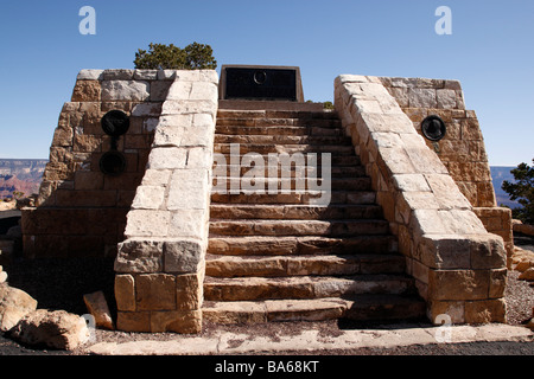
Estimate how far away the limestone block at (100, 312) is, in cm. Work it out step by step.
Opposite edges: (92, 292), (107, 329)
True size ≈ 35.0 cm
Apparent size = √((107 − 92)² + (329 − 292)²) = 40 px
Focal length ≈ 370 px
Distance = focal length × true size / apparent size = 370 × 35.0 / 40 = 323.8 cm
